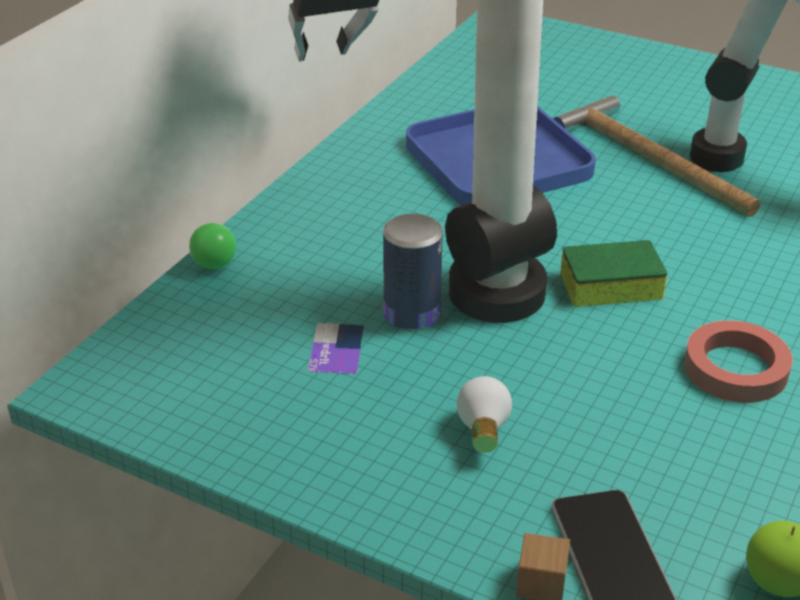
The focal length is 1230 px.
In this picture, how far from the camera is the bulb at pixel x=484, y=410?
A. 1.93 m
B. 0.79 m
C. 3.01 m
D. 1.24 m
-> D. 1.24 m
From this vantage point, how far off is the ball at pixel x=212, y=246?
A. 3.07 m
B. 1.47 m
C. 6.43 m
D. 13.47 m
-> B. 1.47 m
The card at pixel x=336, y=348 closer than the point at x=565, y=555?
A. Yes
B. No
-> B. No
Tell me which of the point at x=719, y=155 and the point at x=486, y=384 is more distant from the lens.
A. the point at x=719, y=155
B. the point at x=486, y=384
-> A. the point at x=719, y=155
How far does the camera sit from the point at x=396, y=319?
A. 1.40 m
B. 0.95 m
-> A. 1.40 m
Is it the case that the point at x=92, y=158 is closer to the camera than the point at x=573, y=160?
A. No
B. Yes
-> B. Yes
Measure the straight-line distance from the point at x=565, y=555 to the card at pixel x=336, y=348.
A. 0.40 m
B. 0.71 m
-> A. 0.40 m
